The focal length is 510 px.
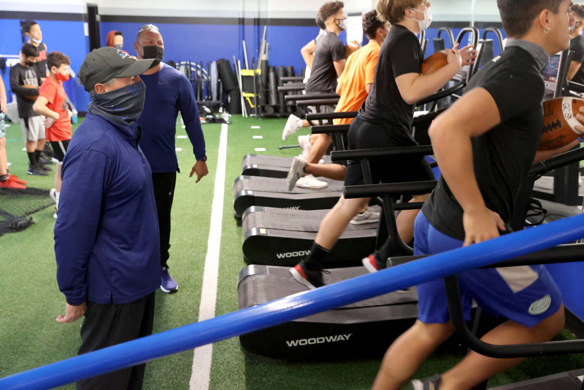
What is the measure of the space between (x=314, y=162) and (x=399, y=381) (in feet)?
11.1

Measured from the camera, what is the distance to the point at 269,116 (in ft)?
36.5

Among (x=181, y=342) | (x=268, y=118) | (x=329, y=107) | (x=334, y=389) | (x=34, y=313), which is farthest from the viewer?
(x=268, y=118)

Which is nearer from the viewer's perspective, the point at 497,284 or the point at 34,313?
the point at 497,284

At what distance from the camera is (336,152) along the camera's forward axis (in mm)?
2510

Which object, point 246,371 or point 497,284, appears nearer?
point 497,284

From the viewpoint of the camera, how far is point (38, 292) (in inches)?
129

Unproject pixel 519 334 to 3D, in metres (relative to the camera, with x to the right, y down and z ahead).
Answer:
(0.67, 0.41, 1.49)

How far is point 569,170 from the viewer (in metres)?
3.52

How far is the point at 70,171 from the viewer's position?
168 cm

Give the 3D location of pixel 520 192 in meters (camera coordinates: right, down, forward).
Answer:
(0.98, -0.01, 2.18)

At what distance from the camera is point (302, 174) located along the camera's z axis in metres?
3.46

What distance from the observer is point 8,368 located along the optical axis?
2.46 meters

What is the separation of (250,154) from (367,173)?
3.39m

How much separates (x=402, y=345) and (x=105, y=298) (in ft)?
3.39

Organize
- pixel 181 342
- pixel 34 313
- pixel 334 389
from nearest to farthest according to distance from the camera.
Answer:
pixel 181 342 → pixel 334 389 → pixel 34 313

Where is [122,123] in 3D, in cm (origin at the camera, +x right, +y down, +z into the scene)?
(-62, -26, 184)

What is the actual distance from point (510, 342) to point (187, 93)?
2.26 m

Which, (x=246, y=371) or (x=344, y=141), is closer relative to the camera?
(x=246, y=371)

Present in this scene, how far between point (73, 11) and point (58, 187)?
288 inches

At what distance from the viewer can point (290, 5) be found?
468 inches

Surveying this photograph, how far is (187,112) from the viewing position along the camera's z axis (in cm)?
307

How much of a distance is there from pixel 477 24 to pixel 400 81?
4403 millimetres
